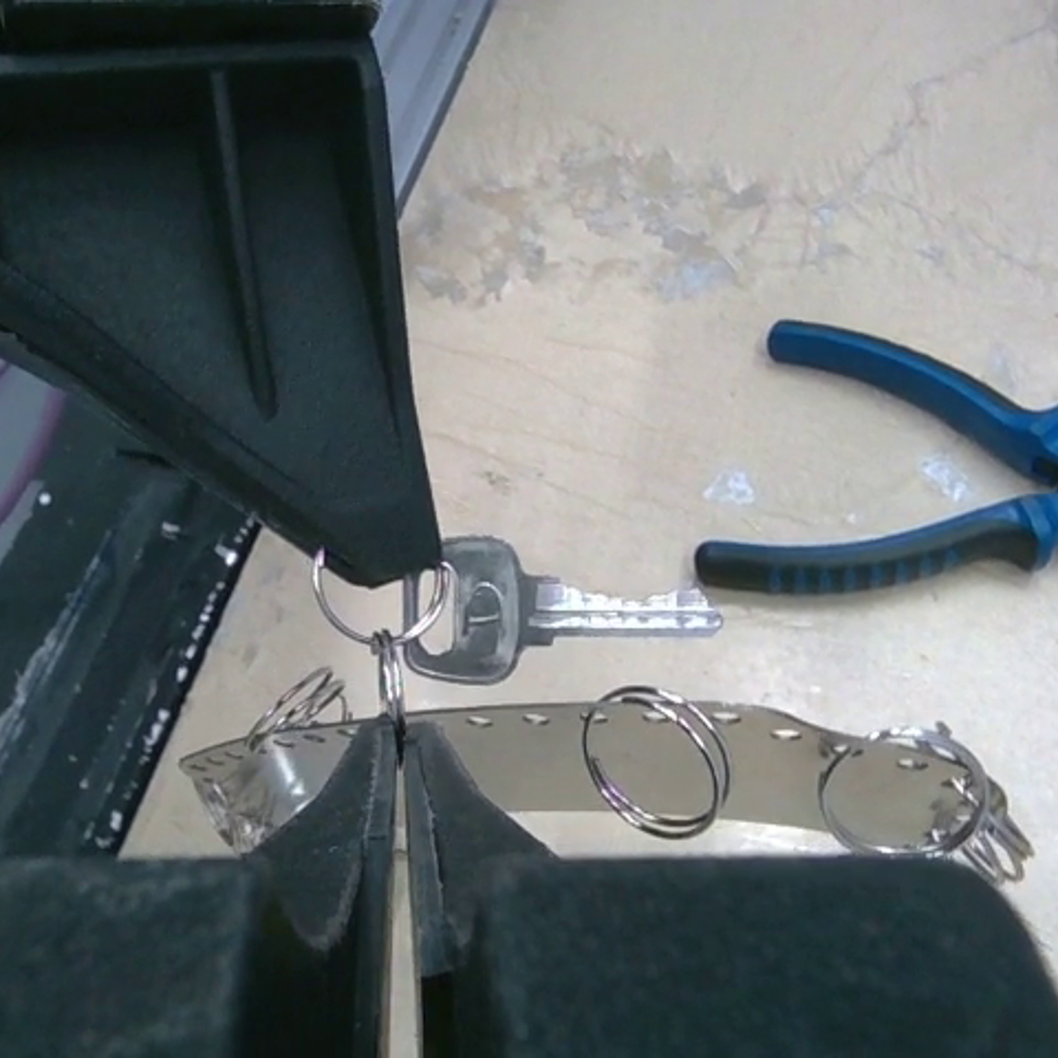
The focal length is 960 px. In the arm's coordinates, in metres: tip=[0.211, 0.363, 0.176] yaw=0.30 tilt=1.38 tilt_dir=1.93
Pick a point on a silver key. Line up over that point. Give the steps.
Silver key: pixel (516, 607)
Where the gripper would land: (545, 912)
Offset right in the image ≈ 0.017 m (as if seen from straight overhead; perspective puts the point's pixel left of the landing spot)
Offset up in the image ≈ 0.022 m
Image right, in the arm's axes = (cos(yaw), sin(yaw)) = (cos(0.30), sin(0.30)) = (0.955, 0.296)
Image up, in the arm's axes = (-sin(yaw), cos(yaw)) = (-0.296, 0.955)
Move = offset right × image right + offset up × image up = 0.017 × (0.955, 0.296) + 0.022 × (-0.296, 0.955) = (0.010, 0.026) m
New position = tip + move = (0.211, 0.363) + (0.010, 0.026) = (0.221, 0.389) m
Length of the move = √(0.010² + 0.026²) = 0.028 m
Lined up to begin with (within 0.02 m)? 0.028 ≥ 0.02, so no
